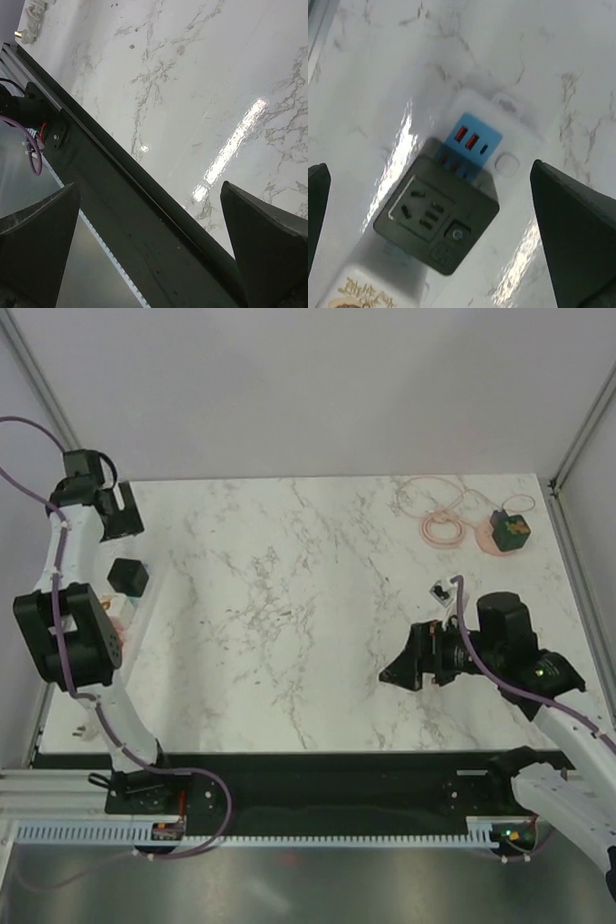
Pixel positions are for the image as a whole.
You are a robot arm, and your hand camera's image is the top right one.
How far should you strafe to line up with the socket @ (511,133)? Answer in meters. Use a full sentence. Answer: In the left-right direction, the socket @ (511,133) is displaced from the claw by 0.06 m to the right.
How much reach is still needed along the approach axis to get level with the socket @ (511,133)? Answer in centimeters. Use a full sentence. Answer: In the pointing direction, the distance still to close between the jaws and the socket @ (511,133) is 8 cm.
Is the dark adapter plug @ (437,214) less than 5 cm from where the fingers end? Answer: no
